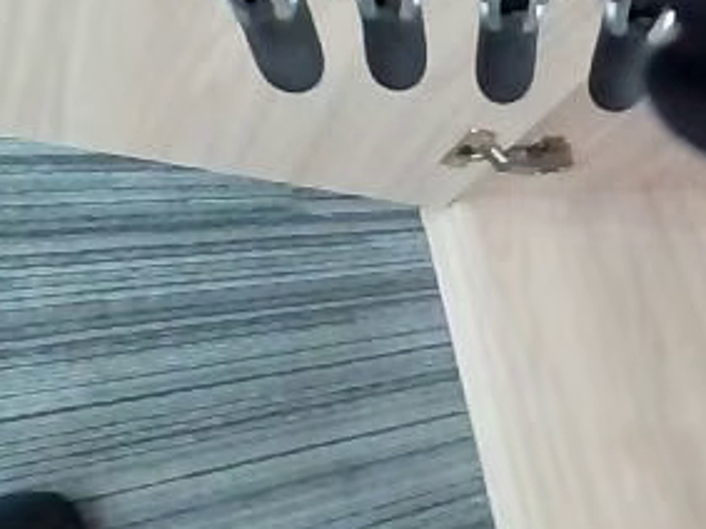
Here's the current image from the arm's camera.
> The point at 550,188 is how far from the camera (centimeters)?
Depth: 63.4 cm.
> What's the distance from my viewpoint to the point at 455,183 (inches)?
About 23.8 in.
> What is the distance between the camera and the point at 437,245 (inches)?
Roughly 26.9 in from the viewpoint.
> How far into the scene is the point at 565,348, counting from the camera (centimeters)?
The camera is 62.8 cm from the point at 565,348.
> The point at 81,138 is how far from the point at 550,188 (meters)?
Looks like 0.357 m.
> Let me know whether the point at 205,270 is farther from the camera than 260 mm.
Yes.
